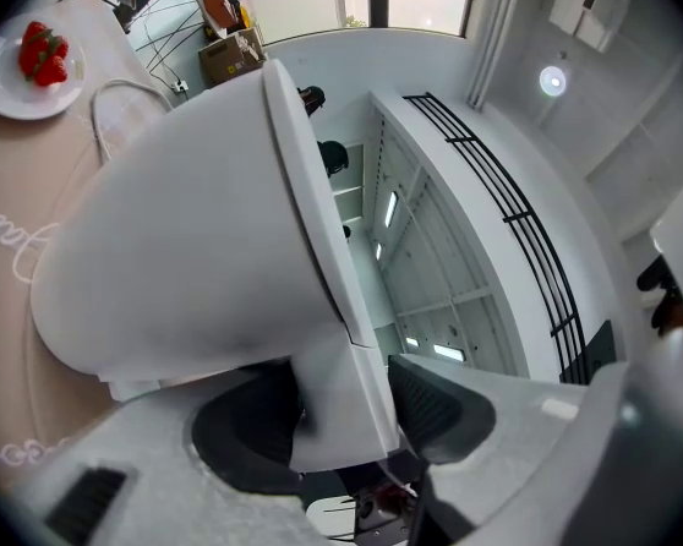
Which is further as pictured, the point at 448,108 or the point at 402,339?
the point at 402,339

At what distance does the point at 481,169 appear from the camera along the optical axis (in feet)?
6.845

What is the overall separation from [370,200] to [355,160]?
63.31 inches

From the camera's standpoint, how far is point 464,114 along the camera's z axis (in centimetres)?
256.0

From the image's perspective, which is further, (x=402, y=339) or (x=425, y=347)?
(x=402, y=339)

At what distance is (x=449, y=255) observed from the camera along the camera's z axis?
8.624 ft

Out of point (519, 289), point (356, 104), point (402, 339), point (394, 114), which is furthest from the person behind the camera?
point (402, 339)

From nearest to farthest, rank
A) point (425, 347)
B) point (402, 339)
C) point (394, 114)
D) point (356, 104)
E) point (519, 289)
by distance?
1. point (519, 289)
2. point (394, 114)
3. point (356, 104)
4. point (425, 347)
5. point (402, 339)

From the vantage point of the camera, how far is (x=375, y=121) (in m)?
3.213

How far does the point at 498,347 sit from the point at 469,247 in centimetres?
140.7

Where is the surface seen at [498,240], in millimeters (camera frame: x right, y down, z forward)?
(1759, -358, 1669)

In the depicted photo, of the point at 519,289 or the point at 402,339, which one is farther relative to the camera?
the point at 402,339

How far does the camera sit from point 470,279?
2.261m

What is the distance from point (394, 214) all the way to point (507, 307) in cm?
303.7

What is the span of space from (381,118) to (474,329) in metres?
4.397

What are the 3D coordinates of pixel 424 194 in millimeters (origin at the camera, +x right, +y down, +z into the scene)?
(1391, -1336, 2808)

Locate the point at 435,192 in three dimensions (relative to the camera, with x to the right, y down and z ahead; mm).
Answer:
(1437, -1236, 2514)

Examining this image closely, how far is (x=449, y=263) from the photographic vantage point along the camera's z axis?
267.7cm

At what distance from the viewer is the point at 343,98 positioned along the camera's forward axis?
264.1 centimetres

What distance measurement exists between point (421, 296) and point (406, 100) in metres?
4.165

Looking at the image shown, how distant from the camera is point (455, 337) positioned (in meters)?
2.923

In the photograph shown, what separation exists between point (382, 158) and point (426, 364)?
4.718m

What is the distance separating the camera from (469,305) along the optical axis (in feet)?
7.910
